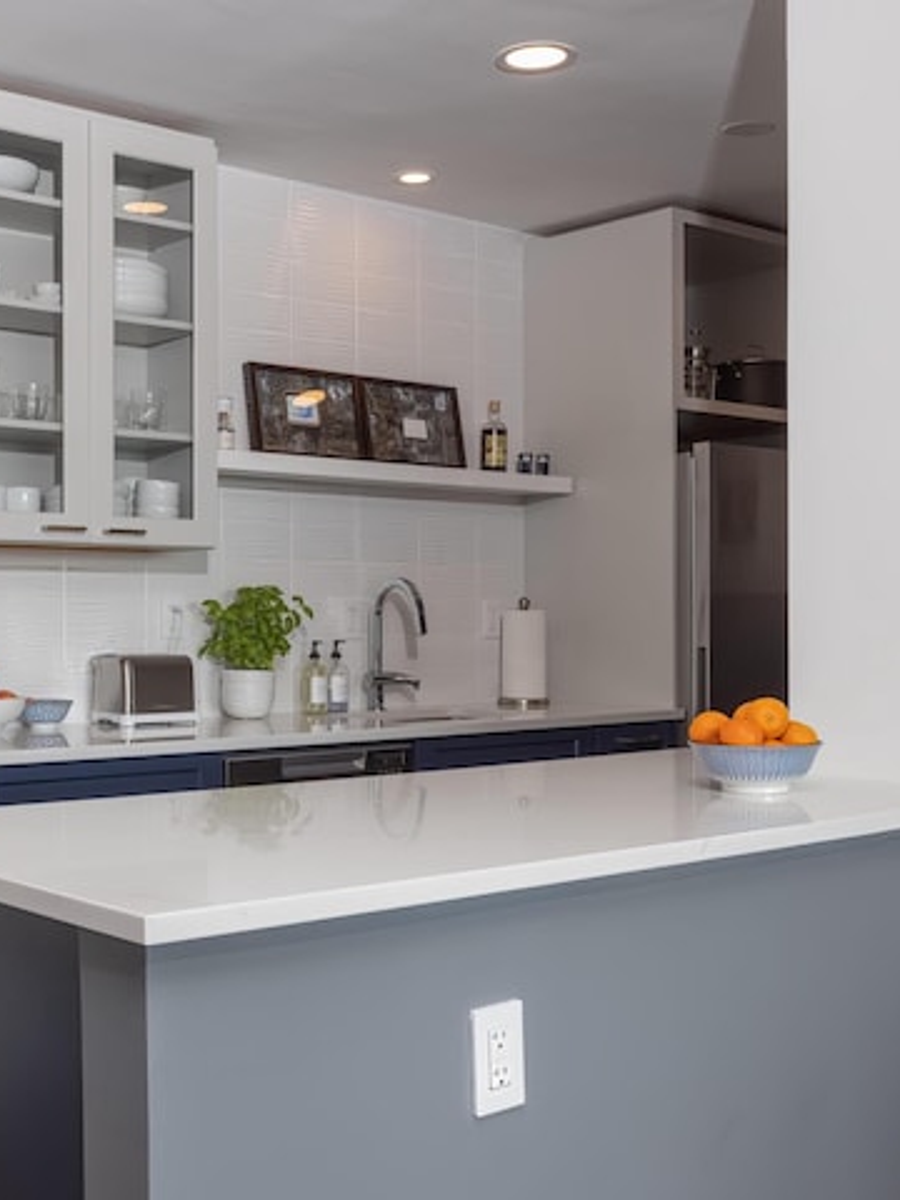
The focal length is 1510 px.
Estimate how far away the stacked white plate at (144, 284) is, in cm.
375.2
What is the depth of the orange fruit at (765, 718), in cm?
208.6
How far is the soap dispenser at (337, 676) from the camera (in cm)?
428.5
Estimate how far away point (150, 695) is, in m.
3.740
